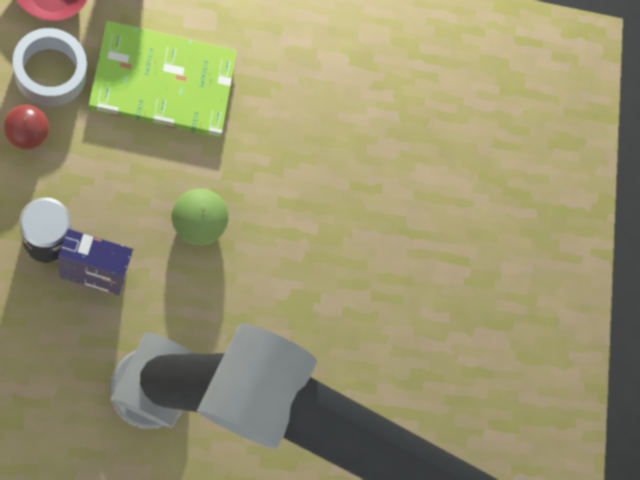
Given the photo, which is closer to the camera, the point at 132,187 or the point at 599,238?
the point at 132,187

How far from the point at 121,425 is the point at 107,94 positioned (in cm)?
47.5

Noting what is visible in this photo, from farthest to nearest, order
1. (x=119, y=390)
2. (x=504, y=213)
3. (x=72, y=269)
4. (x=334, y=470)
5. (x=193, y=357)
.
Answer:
(x=504, y=213), (x=334, y=470), (x=72, y=269), (x=119, y=390), (x=193, y=357)

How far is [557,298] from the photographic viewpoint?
1677mm

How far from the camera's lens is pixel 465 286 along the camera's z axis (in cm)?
164.7

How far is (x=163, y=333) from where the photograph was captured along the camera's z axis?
153.0cm

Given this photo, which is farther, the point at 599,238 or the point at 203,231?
the point at 599,238

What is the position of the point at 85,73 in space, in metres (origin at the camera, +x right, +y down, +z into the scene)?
(-0.338, -0.240, 1.546)

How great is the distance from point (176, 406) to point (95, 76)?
568mm

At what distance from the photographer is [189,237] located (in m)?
1.513

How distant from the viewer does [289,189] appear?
1.616 m

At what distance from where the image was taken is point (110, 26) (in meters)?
1.581

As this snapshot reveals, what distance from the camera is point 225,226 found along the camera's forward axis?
5.016 feet

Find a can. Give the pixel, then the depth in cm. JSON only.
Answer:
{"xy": [44, 229], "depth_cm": 140.2}

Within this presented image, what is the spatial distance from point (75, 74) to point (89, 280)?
11.78 inches

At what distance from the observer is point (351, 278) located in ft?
5.279

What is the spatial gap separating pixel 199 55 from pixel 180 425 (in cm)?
54.4

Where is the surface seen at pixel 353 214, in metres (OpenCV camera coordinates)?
(0.051, -0.039, 1.630)
